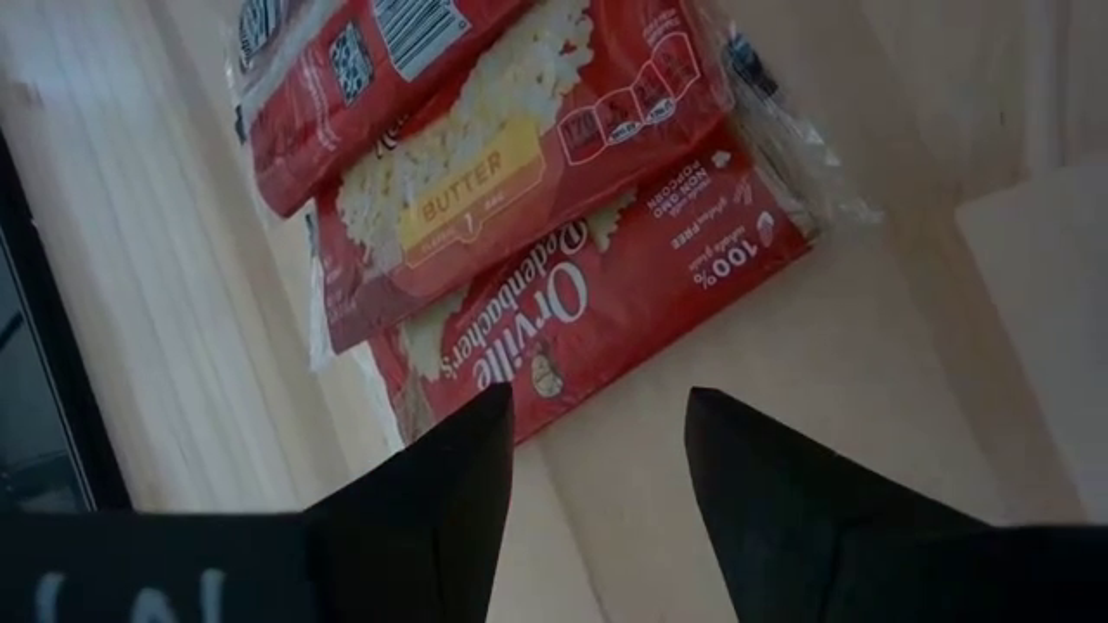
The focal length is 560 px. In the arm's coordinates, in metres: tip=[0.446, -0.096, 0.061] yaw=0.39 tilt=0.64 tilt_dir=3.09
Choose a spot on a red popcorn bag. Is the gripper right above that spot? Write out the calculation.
Red popcorn bag: at (586, 303)
Spot straight below the gripper: (712, 367)
Offset right in the image ≈ -0.028 m
Offset up in the image ≈ 0.019 m
Image right, in the arm's axes = (cos(yaw), sin(yaw)) = (cos(0.39), sin(0.39)) = (0.925, 0.380)
Image up, in the arm's axes = (-sin(yaw), cos(yaw)) = (-0.380, 0.925)
Move = offset right × image right + offset up × image up = -0.028 × (0.925, 0.380) + 0.019 × (-0.380, 0.925) = (-0.033, 0.007) m
Target = tip + move = (0.446, -0.096) + (-0.033, 0.007) = (0.413, -0.089) m
Distance to move = √((-0.033)² + 0.007²) = 0.034 m
Lined up (within 0.02 m)? 0.034 ≥ 0.02, so no
